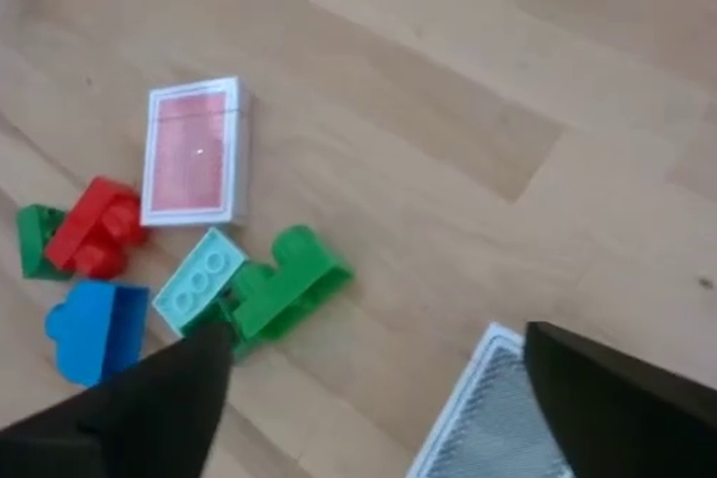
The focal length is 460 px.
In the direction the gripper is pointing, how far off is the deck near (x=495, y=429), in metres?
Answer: Still 0.079 m.
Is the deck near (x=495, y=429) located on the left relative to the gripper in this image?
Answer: no
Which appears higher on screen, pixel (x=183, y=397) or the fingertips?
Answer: In the photo, the fingertips appear higher than pixel (x=183, y=397).
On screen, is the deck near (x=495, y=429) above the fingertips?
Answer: No.
